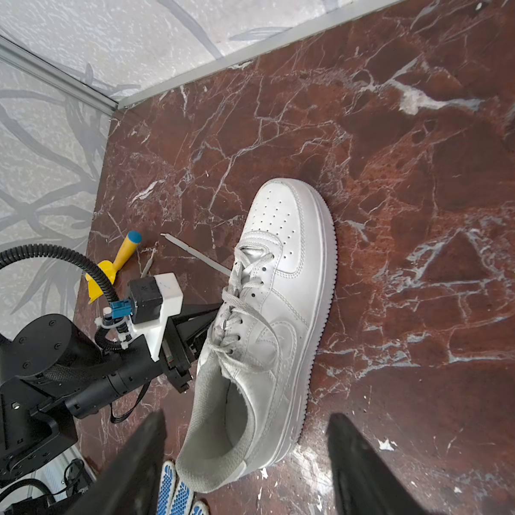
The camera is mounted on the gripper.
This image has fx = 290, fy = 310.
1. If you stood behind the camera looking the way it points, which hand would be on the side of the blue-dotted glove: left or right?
left
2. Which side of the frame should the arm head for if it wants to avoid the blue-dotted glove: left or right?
right
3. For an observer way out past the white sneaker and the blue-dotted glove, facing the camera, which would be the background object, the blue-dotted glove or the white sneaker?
the white sneaker
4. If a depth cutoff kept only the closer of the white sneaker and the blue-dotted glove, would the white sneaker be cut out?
no
